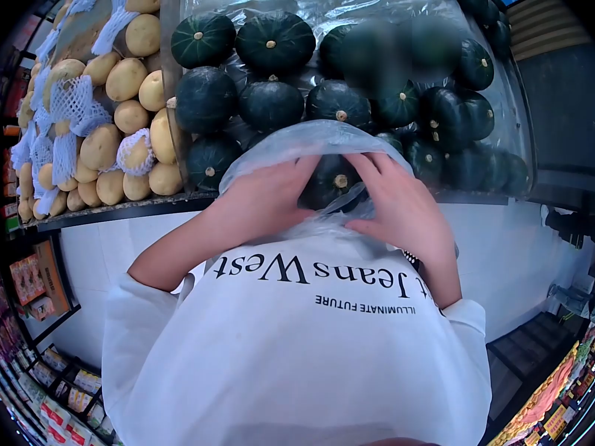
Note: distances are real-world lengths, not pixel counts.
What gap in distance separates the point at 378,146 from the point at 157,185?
320mm

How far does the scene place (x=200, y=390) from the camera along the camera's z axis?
110 millimetres

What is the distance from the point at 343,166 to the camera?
274 mm

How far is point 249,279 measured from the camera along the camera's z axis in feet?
0.60

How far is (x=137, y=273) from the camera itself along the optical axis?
9.61 inches

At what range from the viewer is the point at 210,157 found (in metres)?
0.28

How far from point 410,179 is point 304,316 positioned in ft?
0.58

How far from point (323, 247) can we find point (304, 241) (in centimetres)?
2.2

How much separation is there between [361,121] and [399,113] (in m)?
0.07

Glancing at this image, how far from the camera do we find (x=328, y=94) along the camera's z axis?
9.70 inches

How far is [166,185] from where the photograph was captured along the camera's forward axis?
31.1 centimetres

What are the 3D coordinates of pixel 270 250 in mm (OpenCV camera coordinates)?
(-25, 25, 212)

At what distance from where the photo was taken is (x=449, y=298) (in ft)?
0.82

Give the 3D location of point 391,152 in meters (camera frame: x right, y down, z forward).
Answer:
(0.107, -0.082, 0.236)

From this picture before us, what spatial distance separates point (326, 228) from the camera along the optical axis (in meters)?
0.28

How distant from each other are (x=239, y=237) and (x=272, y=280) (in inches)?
2.82

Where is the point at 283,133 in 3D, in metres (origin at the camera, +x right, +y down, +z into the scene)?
(-0.015, -0.094, 0.229)
